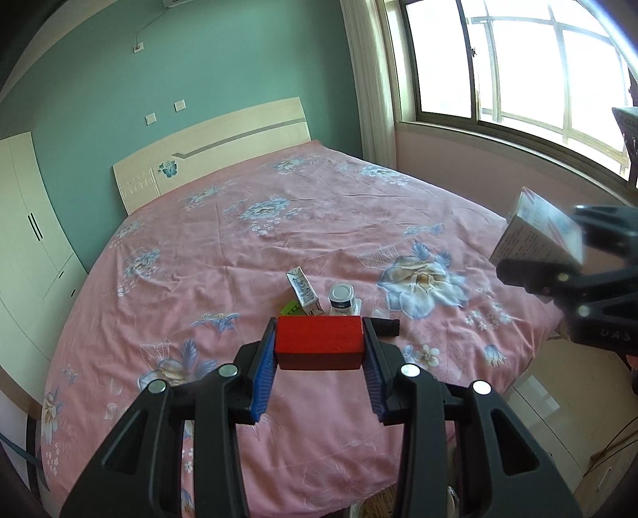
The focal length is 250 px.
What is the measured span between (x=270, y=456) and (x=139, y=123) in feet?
7.803

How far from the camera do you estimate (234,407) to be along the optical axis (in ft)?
0.210

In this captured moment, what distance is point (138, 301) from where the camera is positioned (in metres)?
0.649

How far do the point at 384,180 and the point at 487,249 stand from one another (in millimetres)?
622

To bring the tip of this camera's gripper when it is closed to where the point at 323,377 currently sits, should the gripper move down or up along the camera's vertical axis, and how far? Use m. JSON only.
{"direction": "down", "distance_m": 0.161}

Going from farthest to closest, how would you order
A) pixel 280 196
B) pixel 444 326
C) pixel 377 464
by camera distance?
pixel 280 196
pixel 444 326
pixel 377 464

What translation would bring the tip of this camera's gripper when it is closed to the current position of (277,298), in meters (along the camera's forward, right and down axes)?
(0.440, -0.105, 0.046)

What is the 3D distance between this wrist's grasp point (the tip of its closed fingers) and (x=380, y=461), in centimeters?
31.6

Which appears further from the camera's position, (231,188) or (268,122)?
(268,122)

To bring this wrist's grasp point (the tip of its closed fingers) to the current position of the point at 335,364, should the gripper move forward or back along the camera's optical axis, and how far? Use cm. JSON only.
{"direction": "back", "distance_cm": 2.6}

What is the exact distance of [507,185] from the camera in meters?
1.097

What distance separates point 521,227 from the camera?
102mm

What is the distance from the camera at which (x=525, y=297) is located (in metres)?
0.415

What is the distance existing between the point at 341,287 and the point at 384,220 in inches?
14.98

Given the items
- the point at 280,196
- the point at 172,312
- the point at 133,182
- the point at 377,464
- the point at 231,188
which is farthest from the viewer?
the point at 133,182

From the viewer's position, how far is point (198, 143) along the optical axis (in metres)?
1.676

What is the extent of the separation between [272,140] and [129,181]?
1346mm

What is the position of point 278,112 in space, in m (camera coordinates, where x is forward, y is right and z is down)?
(1.833, -0.382, -1.341)

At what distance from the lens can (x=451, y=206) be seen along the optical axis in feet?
2.522

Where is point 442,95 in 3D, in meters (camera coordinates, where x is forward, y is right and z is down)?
(1.411, 0.952, -1.335)

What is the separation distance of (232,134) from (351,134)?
3.885ft

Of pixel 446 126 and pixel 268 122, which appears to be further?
pixel 268 122

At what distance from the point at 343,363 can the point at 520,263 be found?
0.122m

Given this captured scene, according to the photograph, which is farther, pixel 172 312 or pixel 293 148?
pixel 293 148

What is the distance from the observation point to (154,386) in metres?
0.062

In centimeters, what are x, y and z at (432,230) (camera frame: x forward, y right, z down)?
(67.0, 32.8, -10.1)

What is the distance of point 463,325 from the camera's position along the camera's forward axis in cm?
41.8
